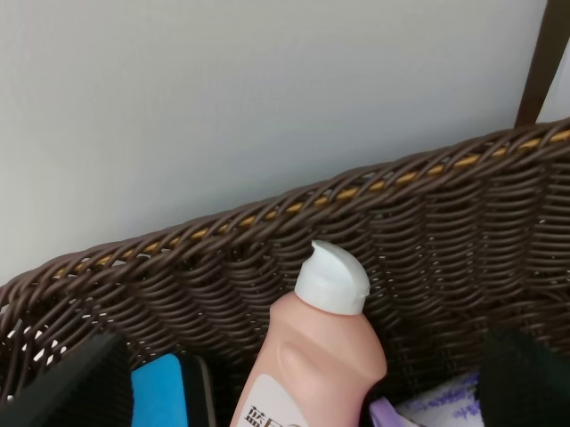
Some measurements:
Guess how far point x=562, y=132 is from the lens. No need to be exact.
=> 18 centimetres
distance camera point x=547, y=180
No need to be exact.
=> 20 centimetres
What's the range from the camera to point x=171, y=80? No need to be exact.
=> 21 centimetres
What depth does the camera see point x=550, y=213 at? No need to be exact.
=> 21 centimetres
I want to know how far point x=521, y=94 is from the camera. No need to be exact.
=> 22 centimetres
